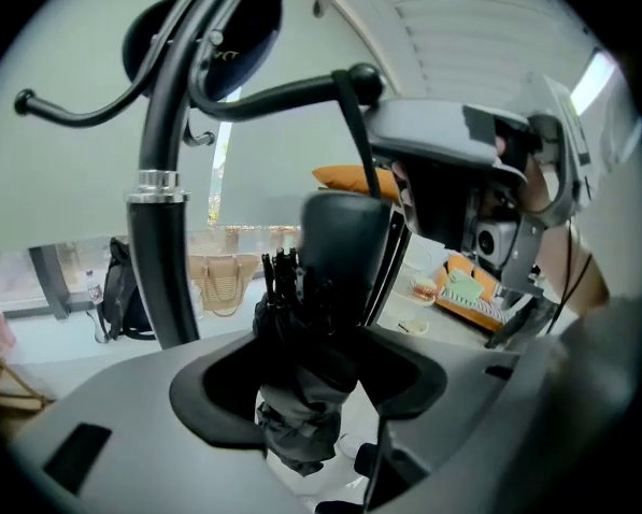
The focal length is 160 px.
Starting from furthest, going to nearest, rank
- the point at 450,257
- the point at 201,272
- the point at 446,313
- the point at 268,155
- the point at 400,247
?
the point at 450,257 > the point at 446,313 > the point at 400,247 > the point at 268,155 > the point at 201,272

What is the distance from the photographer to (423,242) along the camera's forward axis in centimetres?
237.7

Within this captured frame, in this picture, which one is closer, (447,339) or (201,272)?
(201,272)

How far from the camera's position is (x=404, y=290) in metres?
1.423

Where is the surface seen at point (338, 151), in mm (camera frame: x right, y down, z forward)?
(129, -743, 1014)

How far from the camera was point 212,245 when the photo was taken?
891 millimetres

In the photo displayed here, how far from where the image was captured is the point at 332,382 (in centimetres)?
9.0

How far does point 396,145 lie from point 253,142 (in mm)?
786

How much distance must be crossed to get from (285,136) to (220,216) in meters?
0.529

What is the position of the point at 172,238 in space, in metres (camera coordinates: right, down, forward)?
(-0.116, -0.014, 0.098)

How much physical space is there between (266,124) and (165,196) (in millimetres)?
806

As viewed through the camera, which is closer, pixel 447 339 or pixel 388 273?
pixel 388 273

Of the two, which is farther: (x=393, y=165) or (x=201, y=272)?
(x=201, y=272)

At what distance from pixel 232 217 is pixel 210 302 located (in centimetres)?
40.3

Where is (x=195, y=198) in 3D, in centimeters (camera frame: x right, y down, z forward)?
(-50.8, -23.8, 52.7)

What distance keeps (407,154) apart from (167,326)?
0.834 feet

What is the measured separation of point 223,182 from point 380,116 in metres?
0.729

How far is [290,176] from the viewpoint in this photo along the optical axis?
83.1 cm

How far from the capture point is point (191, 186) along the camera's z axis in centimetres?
49.9

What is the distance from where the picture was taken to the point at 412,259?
240.1 cm

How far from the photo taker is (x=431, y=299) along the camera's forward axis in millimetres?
1377

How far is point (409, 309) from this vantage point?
4.466ft

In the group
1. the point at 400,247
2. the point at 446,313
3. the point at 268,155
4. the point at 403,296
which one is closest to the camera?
the point at 268,155
